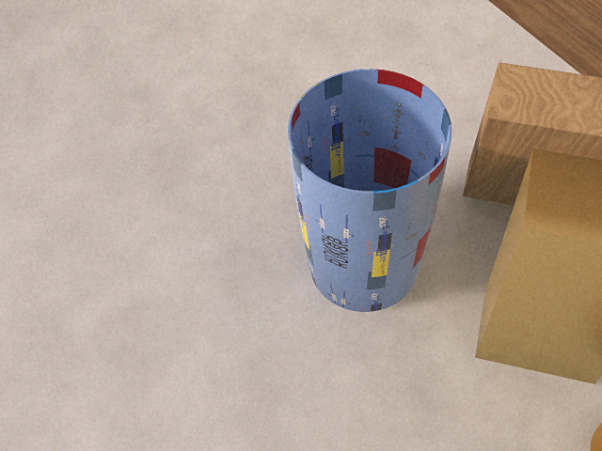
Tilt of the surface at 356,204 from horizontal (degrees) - 90 deg
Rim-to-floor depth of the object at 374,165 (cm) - 15.0 cm
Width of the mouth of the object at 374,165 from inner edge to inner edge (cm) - 9.1 cm
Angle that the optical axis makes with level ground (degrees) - 56 deg
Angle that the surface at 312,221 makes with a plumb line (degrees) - 2 deg
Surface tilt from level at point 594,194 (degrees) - 0 deg
